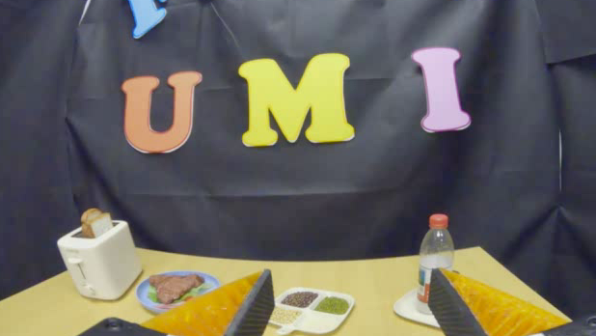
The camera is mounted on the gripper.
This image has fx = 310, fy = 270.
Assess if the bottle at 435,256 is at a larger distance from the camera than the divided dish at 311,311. No
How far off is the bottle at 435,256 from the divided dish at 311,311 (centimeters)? 26.6 centimeters
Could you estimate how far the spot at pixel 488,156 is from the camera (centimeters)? 85.2 centimeters
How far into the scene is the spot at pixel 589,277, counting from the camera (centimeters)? 58.5 centimeters
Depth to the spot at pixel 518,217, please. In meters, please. 0.820 meters
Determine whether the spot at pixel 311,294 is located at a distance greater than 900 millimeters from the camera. No
